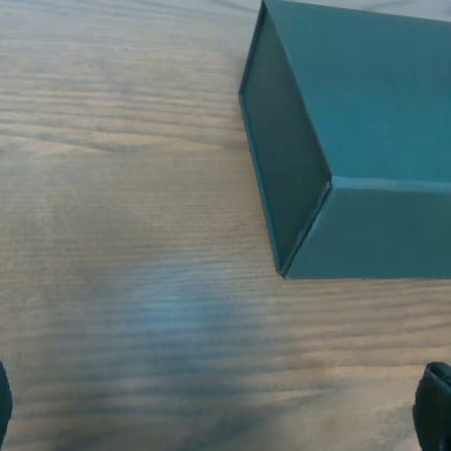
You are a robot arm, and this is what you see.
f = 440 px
Measured along the approach axis, the fingertips are short of the box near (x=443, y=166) by 13.8 centimetres.
The side-to-side move that centers the gripper on the box is 11.5 centimetres right.
Aligning the fingers with the box, as seen in the wrist camera, takes a vertical move of 0.4 centimetres up.
